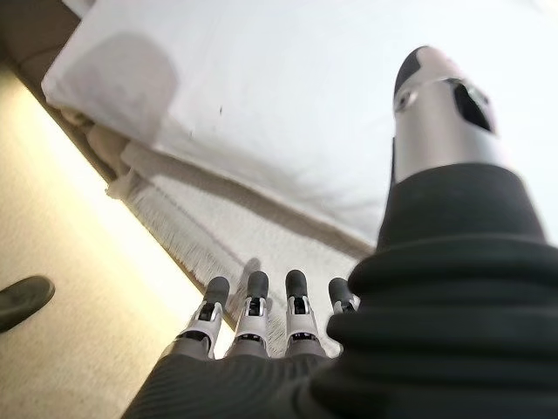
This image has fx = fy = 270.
<question>what depth is the point at <281, 341> at
Measure in inches. Just the number.</question>
<answer>11.9</answer>
<question>is the point at <383, 167> closer than 20 inches to the camera
Reply YES or NO.</question>
<answer>YES</answer>
<question>Along the viewing direction, how far away is the point at <275, 333> in inches? Just the number.</question>
<answer>12.0</answer>
<question>Tell me the distance between the camera and the point at <237, 271>. Measure in inches. Just the number.</question>
<answer>12.5</answer>
<question>What's the distance between the point at <383, 167> and the point at <275, 333> in inches? Just the number.</question>
<answer>8.4</answer>
